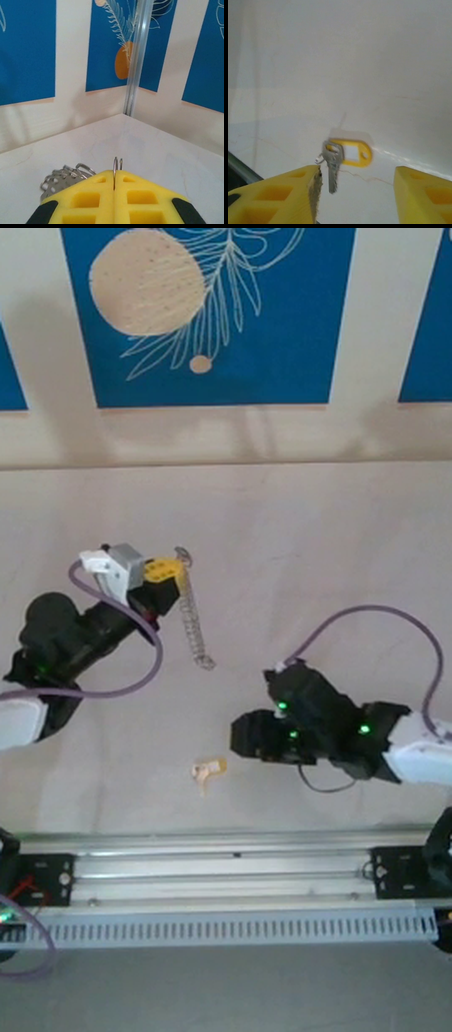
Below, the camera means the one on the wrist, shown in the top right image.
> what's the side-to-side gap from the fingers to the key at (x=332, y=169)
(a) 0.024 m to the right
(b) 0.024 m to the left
b
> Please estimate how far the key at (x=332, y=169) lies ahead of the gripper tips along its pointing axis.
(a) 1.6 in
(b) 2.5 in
b
